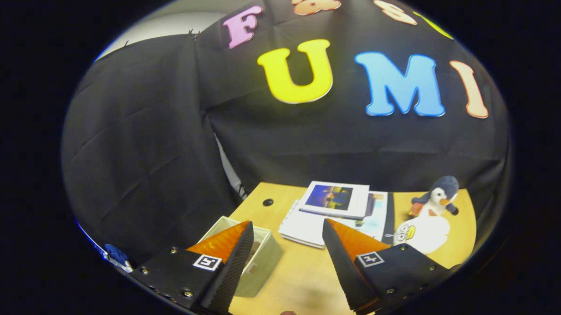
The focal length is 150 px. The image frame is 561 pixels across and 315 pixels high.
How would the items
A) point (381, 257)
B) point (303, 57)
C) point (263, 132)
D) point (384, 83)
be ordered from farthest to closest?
point (263, 132) → point (303, 57) → point (384, 83) → point (381, 257)

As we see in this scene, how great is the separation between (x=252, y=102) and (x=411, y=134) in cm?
77.6

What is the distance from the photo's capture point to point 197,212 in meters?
0.895

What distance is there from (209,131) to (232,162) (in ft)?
0.995

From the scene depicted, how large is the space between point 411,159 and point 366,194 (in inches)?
11.41

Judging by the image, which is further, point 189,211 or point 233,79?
point 189,211

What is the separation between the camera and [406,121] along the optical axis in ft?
1.444

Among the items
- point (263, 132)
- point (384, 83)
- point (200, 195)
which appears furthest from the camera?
point (200, 195)

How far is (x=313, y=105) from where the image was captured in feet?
2.049

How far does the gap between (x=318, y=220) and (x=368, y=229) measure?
16.9 centimetres

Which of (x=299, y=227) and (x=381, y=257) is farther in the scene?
(x=299, y=227)

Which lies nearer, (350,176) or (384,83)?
(384,83)

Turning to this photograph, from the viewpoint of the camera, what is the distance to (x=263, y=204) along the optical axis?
721 mm

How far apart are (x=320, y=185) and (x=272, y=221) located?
26.5 cm

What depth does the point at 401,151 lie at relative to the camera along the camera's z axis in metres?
0.501

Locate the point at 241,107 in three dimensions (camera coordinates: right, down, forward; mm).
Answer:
(-223, -328, 821)

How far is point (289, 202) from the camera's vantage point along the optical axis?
692mm

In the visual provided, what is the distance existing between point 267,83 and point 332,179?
63.9 centimetres

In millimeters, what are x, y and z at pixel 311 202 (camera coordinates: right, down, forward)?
(109, 182, 523)

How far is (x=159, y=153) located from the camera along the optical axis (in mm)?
705

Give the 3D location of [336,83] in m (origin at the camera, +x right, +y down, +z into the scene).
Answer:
(0.219, -0.343, 0.528)

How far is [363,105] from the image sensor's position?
514 millimetres

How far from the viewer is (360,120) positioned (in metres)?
0.552
